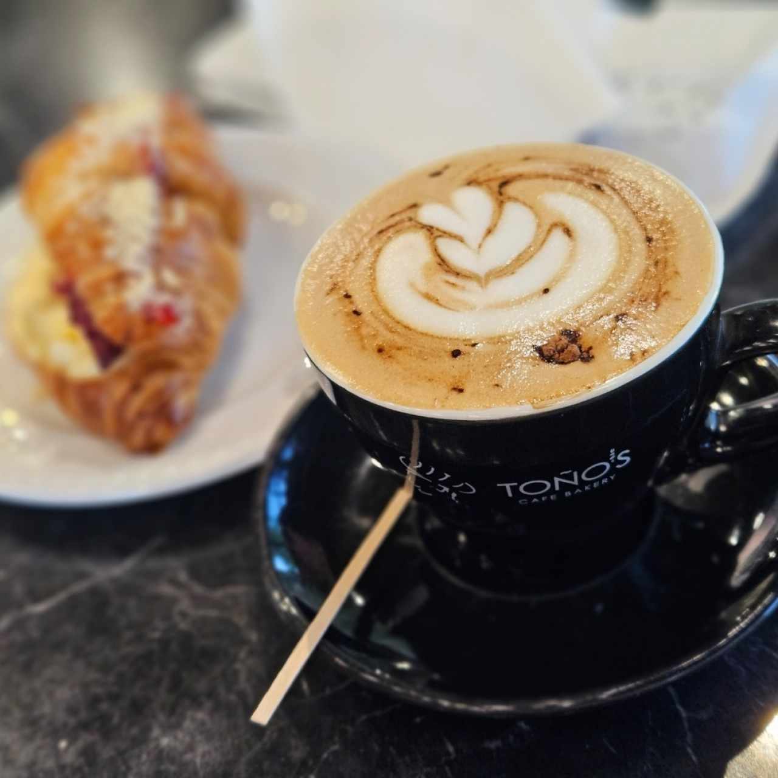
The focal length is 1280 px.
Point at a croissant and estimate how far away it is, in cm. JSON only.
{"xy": [128, 268], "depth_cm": 37.6}
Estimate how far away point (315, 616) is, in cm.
23.7
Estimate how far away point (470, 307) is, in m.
0.22
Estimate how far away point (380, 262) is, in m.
0.23
